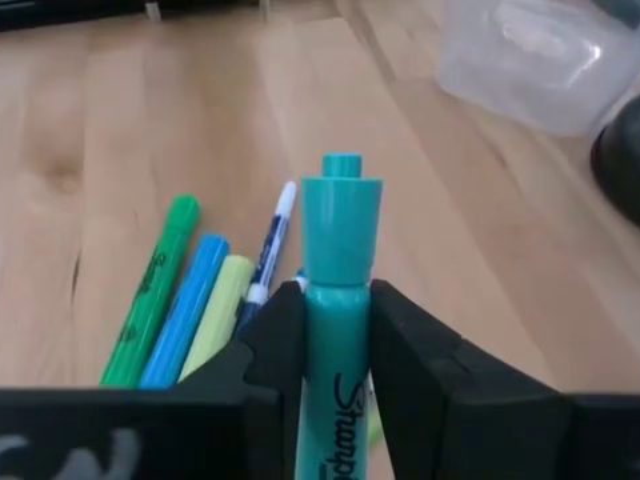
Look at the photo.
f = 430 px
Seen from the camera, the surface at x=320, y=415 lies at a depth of 10 centimetres.
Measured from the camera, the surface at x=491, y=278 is 26 centimetres away.
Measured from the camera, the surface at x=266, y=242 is 26 centimetres away.
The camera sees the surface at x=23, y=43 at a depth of 37 centimetres.
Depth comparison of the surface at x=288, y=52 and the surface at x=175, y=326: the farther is the surface at x=288, y=52.
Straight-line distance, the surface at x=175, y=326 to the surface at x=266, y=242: 7 centimetres.
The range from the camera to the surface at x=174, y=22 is 40 centimetres.
